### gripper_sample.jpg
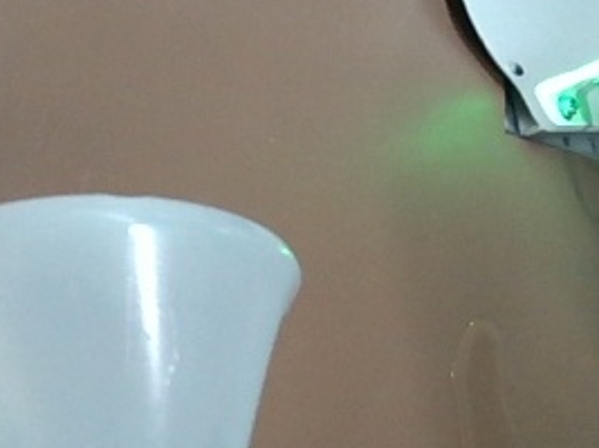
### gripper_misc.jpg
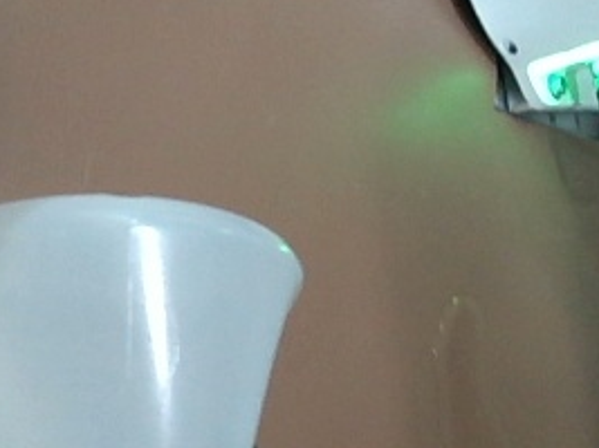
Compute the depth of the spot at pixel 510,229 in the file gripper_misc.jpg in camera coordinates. Relative to the camera, the spot at pixel 510,229 in the file gripper_misc.jpg sits at a depth of 56.2 centimeters.
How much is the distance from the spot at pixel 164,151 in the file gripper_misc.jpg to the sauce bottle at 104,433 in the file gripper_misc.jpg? Between the spot at pixel 164,151 in the file gripper_misc.jpg and the sauce bottle at 104,433 in the file gripper_misc.jpg, the distance is 25.0 centimeters.
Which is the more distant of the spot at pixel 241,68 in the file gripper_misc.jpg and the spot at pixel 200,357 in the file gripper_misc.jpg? Between the spot at pixel 241,68 in the file gripper_misc.jpg and the spot at pixel 200,357 in the file gripper_misc.jpg, the greater distance from the camera belongs to the spot at pixel 241,68 in the file gripper_misc.jpg.
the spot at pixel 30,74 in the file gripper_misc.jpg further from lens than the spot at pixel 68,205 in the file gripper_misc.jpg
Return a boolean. true
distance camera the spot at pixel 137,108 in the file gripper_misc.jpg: The z-distance from the camera to the spot at pixel 137,108 in the file gripper_misc.jpg is 35.5 centimeters.
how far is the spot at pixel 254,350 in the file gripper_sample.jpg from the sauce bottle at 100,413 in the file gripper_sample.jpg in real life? Taking depth into account, the sauce bottle at 100,413 in the file gripper_sample.jpg and the spot at pixel 254,350 in the file gripper_sample.jpg are 2.9 centimeters apart.
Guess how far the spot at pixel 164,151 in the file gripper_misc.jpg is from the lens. As far as I can tell, the spot at pixel 164,151 in the file gripper_misc.jpg is 36.1 centimeters from the camera.
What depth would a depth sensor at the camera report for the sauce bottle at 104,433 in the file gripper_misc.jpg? Seen from the camera, the sauce bottle at 104,433 in the file gripper_misc.jpg lies at a depth of 12.1 centimeters.
